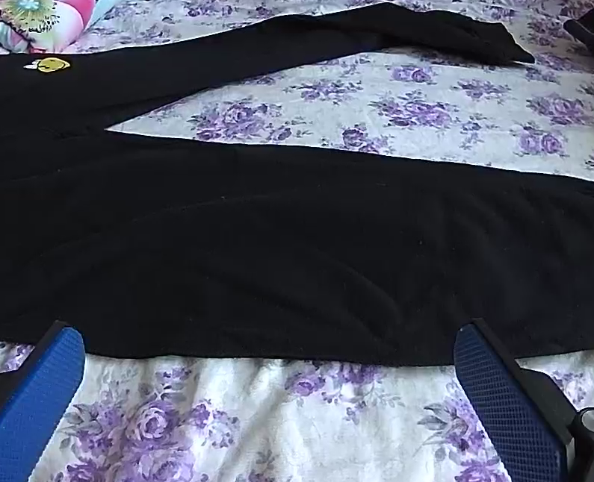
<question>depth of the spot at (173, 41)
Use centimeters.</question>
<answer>It's about 56.7 cm away.</answer>
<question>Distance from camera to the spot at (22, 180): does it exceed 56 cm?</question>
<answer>no</answer>
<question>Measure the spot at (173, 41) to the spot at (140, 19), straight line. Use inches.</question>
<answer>Somewhere around 4.9 in.</answer>
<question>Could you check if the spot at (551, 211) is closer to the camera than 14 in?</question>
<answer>yes</answer>
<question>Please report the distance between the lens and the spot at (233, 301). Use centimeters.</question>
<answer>I'd estimate 22.4 cm.</answer>
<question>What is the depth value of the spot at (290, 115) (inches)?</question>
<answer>Roughly 14.8 in from the viewpoint.</answer>
